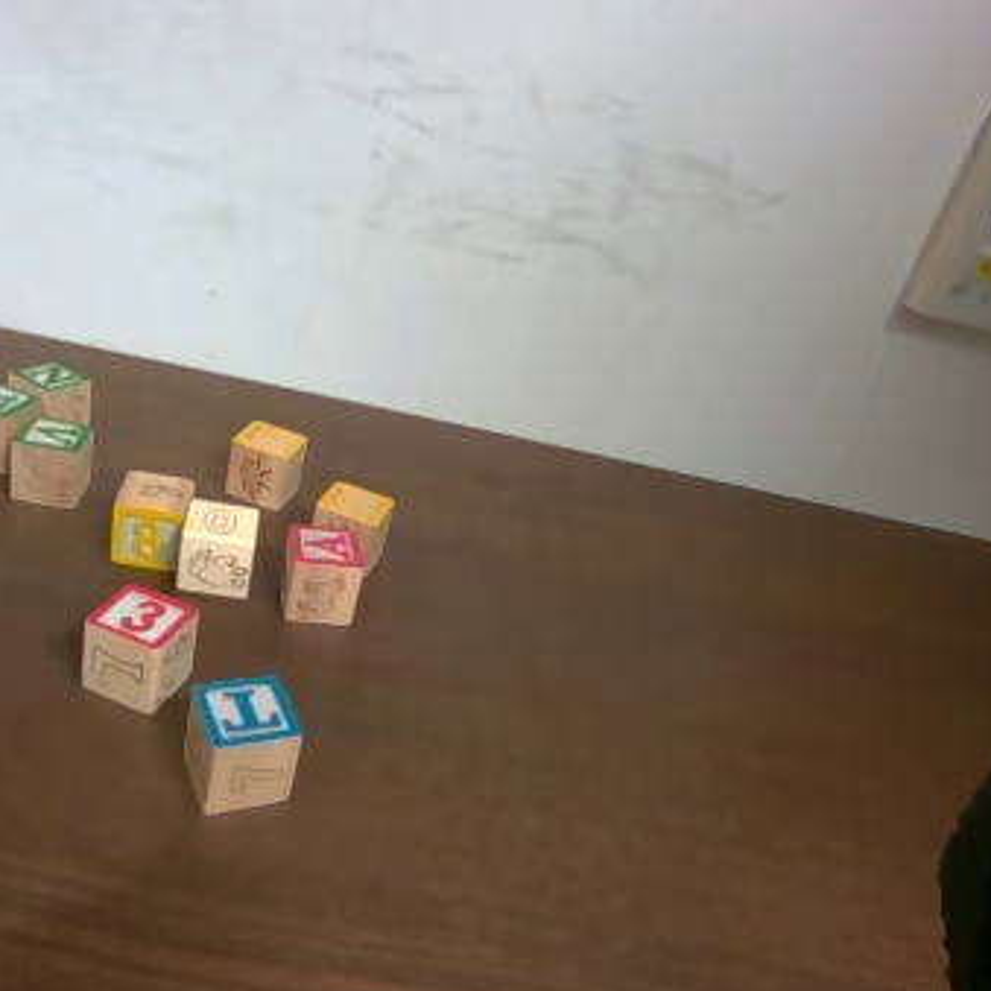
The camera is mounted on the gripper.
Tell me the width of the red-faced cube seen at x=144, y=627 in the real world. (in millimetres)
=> about 39 millimetres
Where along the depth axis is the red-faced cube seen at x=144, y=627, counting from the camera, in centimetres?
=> about 33.2 centimetres
